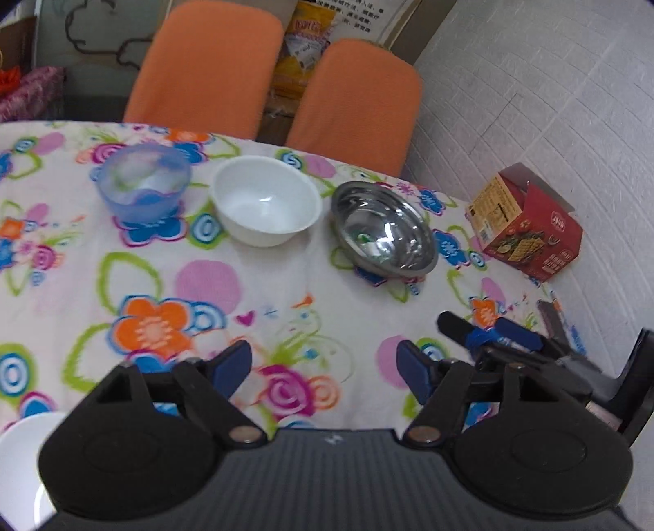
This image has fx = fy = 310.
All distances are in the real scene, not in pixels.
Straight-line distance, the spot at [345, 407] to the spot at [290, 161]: 12.9 inches.
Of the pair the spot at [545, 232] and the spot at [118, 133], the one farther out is the spot at [545, 232].
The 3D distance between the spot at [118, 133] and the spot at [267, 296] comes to 12.5 inches.
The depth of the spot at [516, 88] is 25.9 inches.
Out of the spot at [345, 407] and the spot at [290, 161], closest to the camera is the spot at [345, 407].
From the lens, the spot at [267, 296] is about 10.9 inches away.
